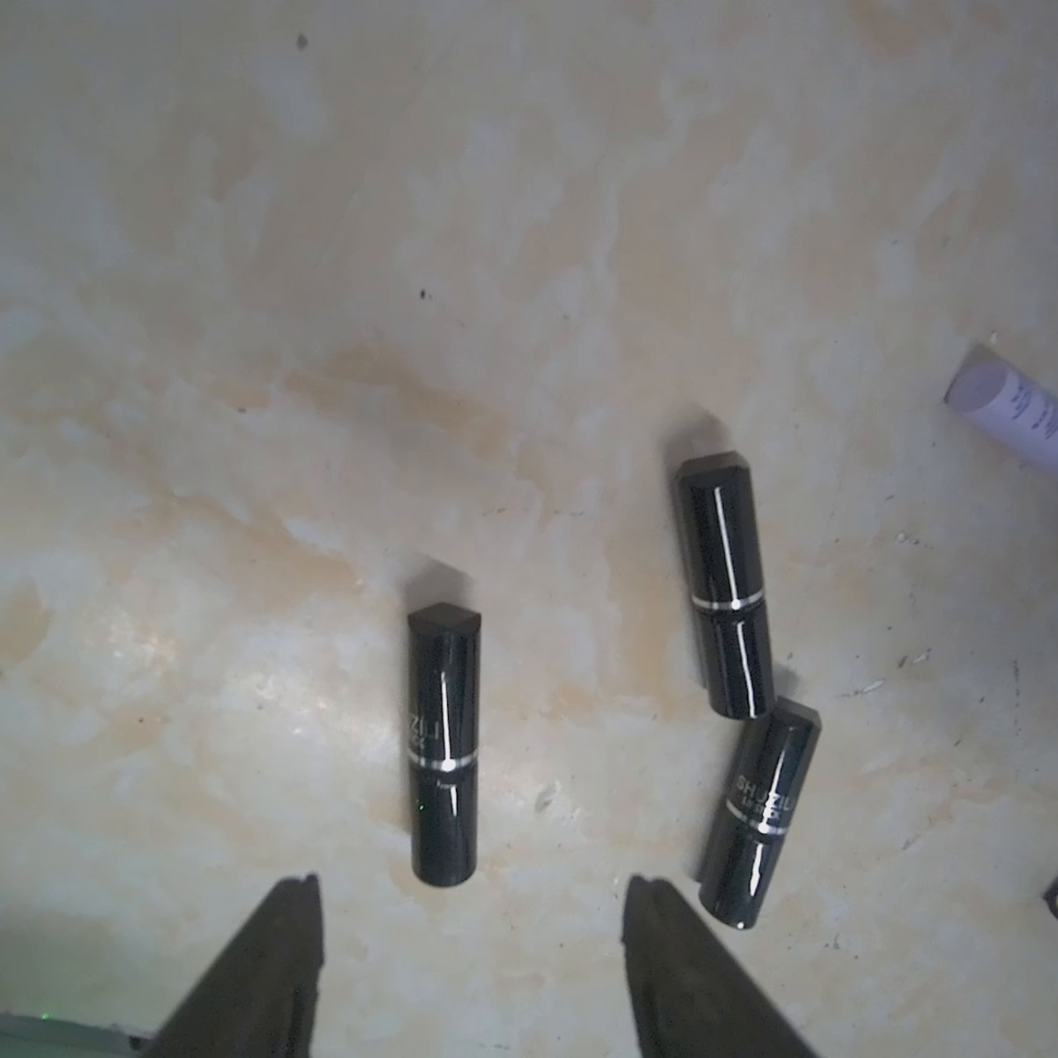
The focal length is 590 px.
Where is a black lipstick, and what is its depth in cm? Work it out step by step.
Position in the image: (444, 626)
Opposite edges: (442, 886), (444, 603)
Size in pixels = √((444 - 442)² + (886 - 603)²) = 283 px
Real size ≈ 7.8 cm
Depth = focal length · real size / size in pixels = 590 · 7.8 / 283 = 16.3 cm
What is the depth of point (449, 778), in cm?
16.0
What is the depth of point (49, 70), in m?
0.12
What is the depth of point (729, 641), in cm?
17.5
